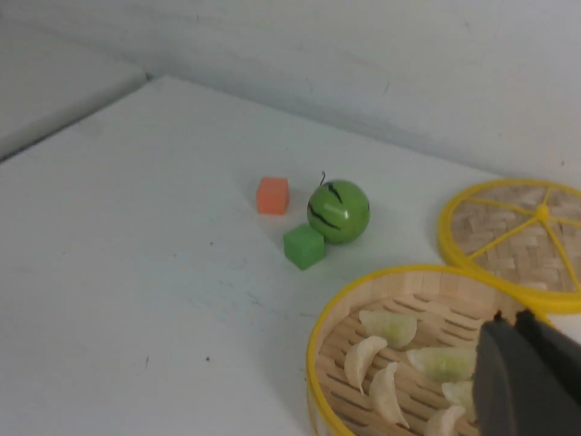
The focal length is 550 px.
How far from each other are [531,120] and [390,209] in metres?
0.215

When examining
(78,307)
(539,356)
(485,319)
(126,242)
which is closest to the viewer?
(539,356)

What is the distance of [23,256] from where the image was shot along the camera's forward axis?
2.364 feet

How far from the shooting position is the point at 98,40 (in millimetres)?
1229

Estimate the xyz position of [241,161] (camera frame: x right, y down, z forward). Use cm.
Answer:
(-7.7, -8.8, 86.0)

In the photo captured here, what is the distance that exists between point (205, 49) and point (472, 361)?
2.536 ft

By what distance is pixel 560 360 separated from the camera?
3.60 inches

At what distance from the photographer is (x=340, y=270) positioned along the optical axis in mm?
647

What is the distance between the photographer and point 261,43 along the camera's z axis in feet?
3.061

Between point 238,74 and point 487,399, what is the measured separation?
97.3cm

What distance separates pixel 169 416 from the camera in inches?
20.13

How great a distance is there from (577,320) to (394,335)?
0.205m

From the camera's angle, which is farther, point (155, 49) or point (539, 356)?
point (155, 49)

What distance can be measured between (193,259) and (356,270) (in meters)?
0.203

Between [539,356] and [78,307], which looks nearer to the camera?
[539,356]

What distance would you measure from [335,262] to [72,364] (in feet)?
1.017

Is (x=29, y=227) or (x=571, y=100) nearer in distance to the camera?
(x=571, y=100)

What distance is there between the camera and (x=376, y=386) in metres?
0.471

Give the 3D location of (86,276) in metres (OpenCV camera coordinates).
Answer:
(-0.251, 0.072, 0.679)

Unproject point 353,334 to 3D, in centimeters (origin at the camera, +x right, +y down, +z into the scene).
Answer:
(6.1, 11.2, 52.7)

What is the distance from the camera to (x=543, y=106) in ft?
2.289

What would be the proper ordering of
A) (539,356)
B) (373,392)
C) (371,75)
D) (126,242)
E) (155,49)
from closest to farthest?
(539,356), (373,392), (126,242), (371,75), (155,49)

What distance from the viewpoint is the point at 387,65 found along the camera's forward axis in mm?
806
